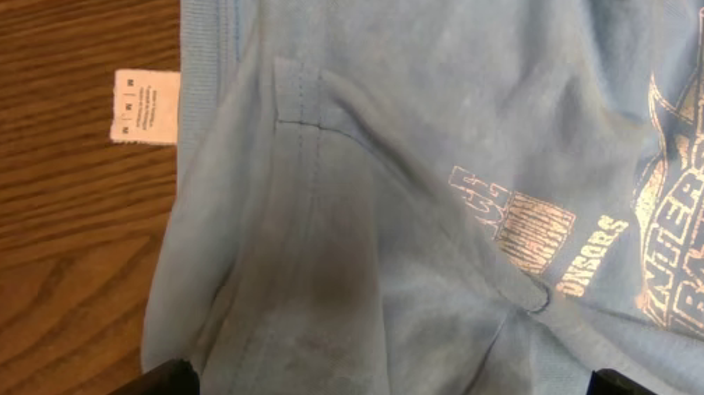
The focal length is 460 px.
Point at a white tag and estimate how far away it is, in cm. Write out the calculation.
Pixel: (145, 91)
Opposite edges: (143, 142), (147, 71)
Span in the image = sqrt((147 - 143)^2 + (142 - 71)^2) = 71 px
Real span ≈ 2.6 cm
Distance = focal length * real span / span in the image = 460 * 2.6 / 71 = 16.8 cm
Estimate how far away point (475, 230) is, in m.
0.163
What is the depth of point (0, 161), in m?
0.160
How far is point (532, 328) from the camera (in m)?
0.166
